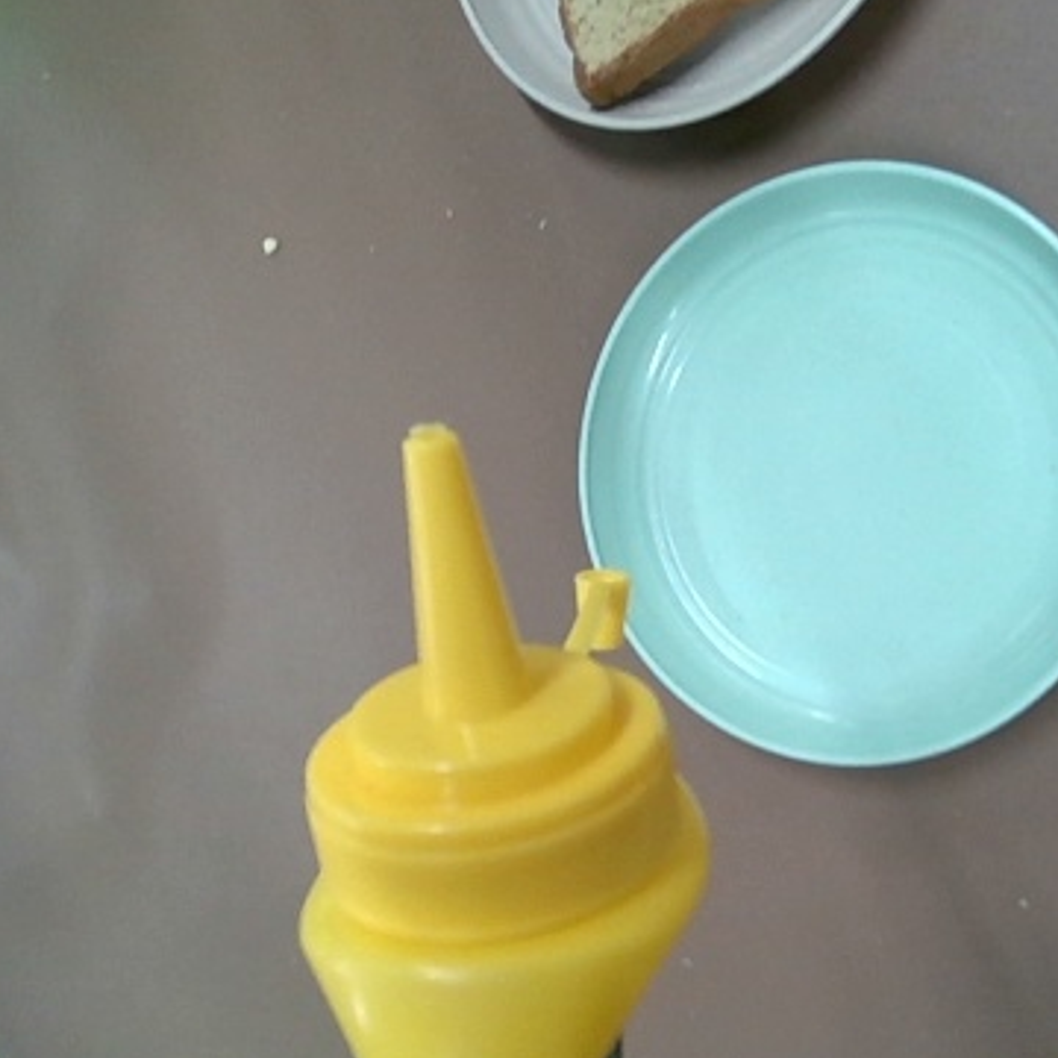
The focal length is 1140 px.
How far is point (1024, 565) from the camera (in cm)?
37.1
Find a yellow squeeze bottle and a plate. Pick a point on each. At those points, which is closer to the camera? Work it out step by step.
Yellow squeeze bottle: at (509, 833), depth ≈ 10.7 cm
Plate: at (862, 459), depth ≈ 39.6 cm
Comparison: 10.7 < 39.6
Closer to the camera: yellow squeeze bottle
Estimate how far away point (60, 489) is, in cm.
64.0
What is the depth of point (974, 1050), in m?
0.41
